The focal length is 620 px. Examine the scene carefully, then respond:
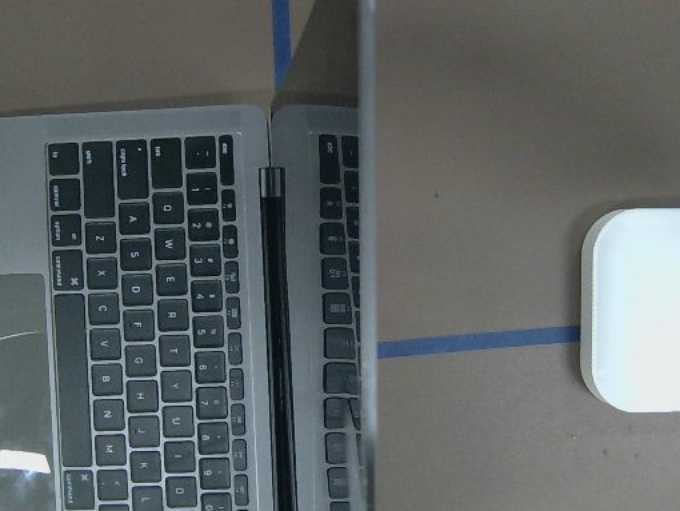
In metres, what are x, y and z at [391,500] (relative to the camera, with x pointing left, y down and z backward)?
(-0.030, 0.143, -0.363)

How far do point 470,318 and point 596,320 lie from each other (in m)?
0.073

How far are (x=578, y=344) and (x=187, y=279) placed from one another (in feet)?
0.759

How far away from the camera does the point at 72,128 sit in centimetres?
33.4

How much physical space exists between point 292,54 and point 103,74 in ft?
0.347

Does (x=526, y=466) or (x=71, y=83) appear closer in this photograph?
(x=71, y=83)

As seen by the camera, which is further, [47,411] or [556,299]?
[556,299]

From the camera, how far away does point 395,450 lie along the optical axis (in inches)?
14.26

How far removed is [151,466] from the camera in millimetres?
344

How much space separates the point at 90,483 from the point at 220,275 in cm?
13.7

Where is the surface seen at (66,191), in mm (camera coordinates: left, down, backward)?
(151, -35, -336)

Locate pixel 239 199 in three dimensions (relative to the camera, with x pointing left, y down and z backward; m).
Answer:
(0.056, -0.031, -0.344)

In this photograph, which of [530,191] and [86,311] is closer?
[86,311]

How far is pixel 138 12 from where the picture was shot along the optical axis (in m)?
0.339

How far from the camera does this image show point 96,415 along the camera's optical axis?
34.0 cm

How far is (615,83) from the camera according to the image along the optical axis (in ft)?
1.215

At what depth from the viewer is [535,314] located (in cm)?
36.9

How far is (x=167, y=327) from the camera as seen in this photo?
343 mm

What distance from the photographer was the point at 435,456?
14.37 inches

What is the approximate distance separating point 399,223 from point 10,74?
23.2cm

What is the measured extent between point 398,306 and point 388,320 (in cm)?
1.0
